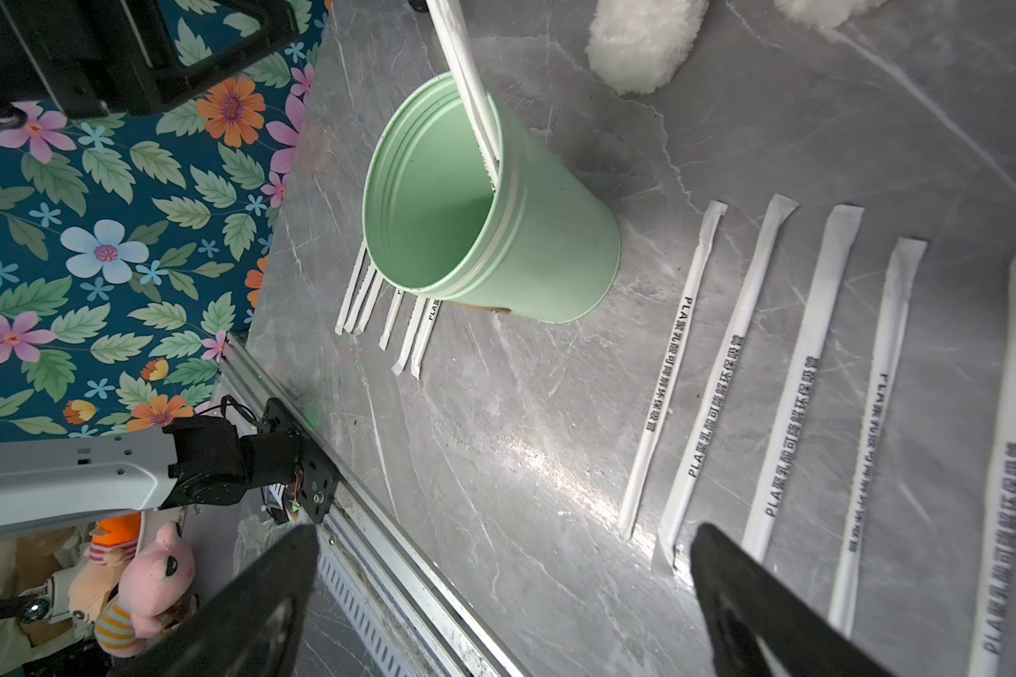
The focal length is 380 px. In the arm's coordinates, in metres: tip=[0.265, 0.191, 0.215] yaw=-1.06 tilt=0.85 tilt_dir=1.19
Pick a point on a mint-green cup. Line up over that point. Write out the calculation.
Mint-green cup: at (554, 251)
Where the gripper would land: (668, 453)
Error right in the picture ≈ -0.034 m
Error up in the picture ≈ 0.111 m
Picture right, in the arm's axes = (cos(yaw), sin(yaw)) = (cos(-1.06), sin(-1.06)) = (0.489, -0.872)
Picture up, in the arm's axes = (-sin(yaw), cos(yaw)) = (0.872, 0.489)
Move = error right × picture right + error up × picture up = -0.034 × (0.489, -0.872) + 0.111 × (0.872, 0.489) = (0.080, 0.084) m
Target = tip + move = (0.265, 0.191) + (0.080, 0.084) = (0.345, 0.275) m
Length of the move = √(0.080² + 0.084²) = 0.116 m
Lined up to begin with (within 0.02 m)? 0.116 ≥ 0.02, so no
